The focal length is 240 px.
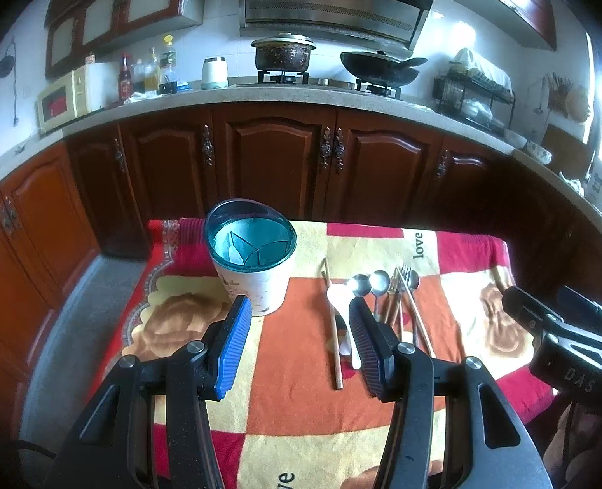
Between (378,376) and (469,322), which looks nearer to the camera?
(378,376)

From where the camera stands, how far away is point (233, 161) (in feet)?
2.51

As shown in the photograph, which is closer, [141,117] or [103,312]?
[141,117]

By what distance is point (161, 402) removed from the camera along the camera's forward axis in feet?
0.71

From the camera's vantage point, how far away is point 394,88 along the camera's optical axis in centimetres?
82.4

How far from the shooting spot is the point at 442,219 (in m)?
0.90

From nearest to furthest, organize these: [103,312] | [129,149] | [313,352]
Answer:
1. [313,352]
2. [129,149]
3. [103,312]

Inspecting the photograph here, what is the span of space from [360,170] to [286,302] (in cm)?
58.5

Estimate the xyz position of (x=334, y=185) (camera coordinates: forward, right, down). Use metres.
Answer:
(0.825, 0.117, -0.210)

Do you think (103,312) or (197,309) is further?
(103,312)

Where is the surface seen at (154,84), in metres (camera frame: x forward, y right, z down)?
(0.725, -0.636, -0.699)

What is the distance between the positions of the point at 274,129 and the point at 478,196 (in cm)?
88.4

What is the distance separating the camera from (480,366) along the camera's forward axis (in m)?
0.06

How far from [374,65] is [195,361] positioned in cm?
98.3

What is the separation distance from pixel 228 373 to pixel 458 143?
0.96m

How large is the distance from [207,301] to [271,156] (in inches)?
21.80

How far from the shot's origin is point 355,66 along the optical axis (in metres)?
0.74

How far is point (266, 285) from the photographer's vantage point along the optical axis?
0.980 feet

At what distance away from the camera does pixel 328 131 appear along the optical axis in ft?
2.30

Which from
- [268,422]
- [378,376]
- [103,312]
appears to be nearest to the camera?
[378,376]

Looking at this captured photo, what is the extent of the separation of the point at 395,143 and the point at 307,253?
549mm

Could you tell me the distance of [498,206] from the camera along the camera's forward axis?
83.4 cm

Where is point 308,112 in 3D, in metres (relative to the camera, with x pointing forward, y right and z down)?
(0.661, 0.025, -0.407)
